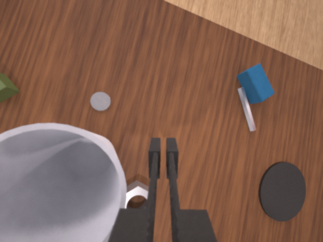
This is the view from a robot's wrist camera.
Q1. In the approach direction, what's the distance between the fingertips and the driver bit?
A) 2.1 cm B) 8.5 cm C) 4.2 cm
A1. B) 8.5 cm

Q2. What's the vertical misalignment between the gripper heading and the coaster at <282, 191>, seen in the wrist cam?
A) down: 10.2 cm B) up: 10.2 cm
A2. A) down: 10.2 cm

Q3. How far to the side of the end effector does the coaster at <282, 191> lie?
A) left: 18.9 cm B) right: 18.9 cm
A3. B) right: 18.9 cm

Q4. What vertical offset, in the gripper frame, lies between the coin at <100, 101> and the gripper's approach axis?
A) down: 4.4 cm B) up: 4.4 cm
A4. B) up: 4.4 cm

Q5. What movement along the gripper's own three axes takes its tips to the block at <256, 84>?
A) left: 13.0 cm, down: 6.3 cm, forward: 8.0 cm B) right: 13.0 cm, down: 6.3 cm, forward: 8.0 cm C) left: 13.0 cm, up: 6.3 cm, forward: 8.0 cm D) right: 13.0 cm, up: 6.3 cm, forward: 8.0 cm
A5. D) right: 13.0 cm, up: 6.3 cm, forward: 8.0 cm

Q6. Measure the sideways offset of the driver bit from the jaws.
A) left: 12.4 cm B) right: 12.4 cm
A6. B) right: 12.4 cm

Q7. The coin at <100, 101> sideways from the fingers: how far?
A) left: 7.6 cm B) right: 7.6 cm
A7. A) left: 7.6 cm

